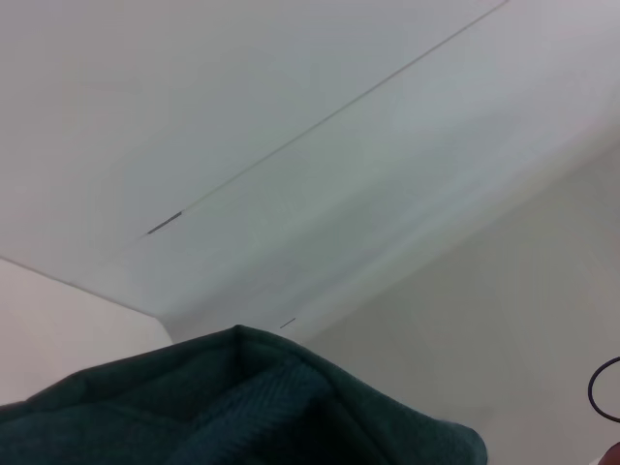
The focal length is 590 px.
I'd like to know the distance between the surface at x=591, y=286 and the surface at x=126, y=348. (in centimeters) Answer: 108.1
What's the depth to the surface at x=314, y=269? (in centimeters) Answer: 106.2
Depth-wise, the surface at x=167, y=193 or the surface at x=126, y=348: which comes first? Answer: surface at x=167, y=193
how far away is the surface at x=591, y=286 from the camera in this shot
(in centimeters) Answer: 135.2
